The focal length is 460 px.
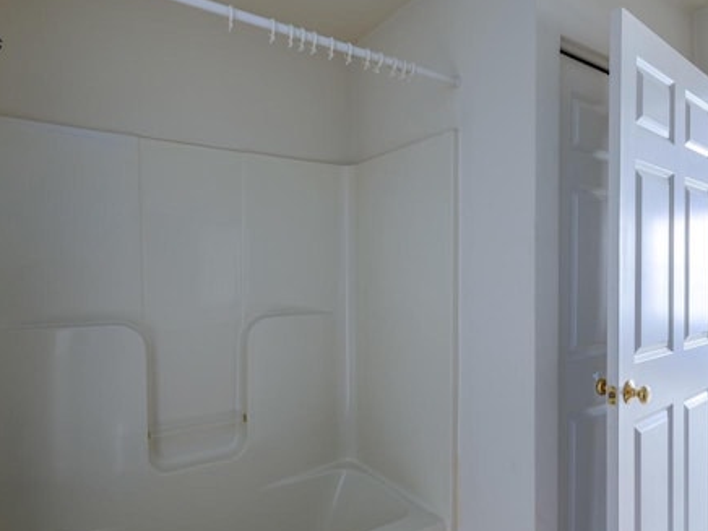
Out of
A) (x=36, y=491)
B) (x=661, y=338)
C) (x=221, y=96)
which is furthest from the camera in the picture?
(x=221, y=96)

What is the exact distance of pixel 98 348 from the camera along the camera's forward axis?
1834 mm

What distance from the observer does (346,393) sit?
2372 mm

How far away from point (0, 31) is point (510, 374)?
211cm

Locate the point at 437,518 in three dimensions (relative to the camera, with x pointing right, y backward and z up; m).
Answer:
(0.33, -1.71, -0.97)

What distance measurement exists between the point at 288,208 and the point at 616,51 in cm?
151

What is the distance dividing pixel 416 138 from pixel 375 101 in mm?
415

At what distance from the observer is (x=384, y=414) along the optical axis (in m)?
2.13

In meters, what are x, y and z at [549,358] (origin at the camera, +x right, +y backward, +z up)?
(0.64, -1.42, -0.30)

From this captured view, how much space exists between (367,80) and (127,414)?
1812 mm

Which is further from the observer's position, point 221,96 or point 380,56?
point 221,96

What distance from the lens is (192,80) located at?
6.87 feet

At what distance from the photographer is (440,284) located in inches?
69.9

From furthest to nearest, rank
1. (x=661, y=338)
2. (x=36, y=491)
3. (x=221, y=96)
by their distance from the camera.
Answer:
1. (x=221, y=96)
2. (x=36, y=491)
3. (x=661, y=338)

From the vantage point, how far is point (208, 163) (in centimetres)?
209

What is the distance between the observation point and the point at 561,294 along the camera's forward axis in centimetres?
151

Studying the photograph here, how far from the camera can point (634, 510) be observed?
127cm

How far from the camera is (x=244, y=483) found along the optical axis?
6.91 feet

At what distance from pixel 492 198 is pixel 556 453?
886 mm

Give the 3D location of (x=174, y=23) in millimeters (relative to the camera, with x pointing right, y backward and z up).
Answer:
(-732, -2062, 1009)

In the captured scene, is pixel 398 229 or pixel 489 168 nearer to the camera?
pixel 489 168

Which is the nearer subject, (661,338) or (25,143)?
(661,338)

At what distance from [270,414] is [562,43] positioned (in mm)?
1934
